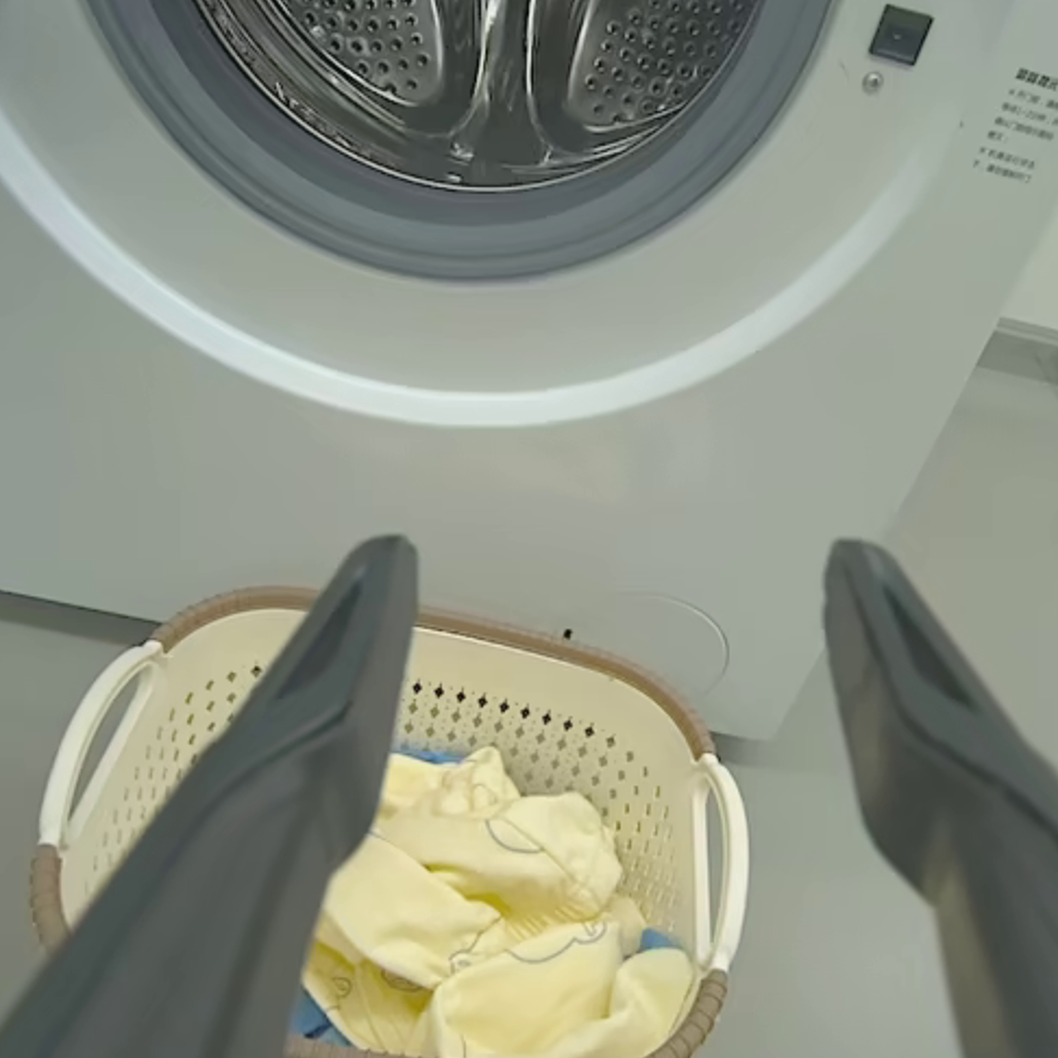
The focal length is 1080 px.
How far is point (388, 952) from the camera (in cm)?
45.4
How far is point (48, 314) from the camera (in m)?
0.524
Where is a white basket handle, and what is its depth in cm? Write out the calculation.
Position in the image: (146, 651)
Endpoints: (37, 834), (140, 645)
Size in pixels = √((140 − 37)² + (834 − 645)²) = 215 px
Actual size ≈ 8.8 cm
Distance = focal length × actual size ÷ size in pixels = 1080 × 8.8 ÷ 215 = 44.2 cm
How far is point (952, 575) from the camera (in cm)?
93.8
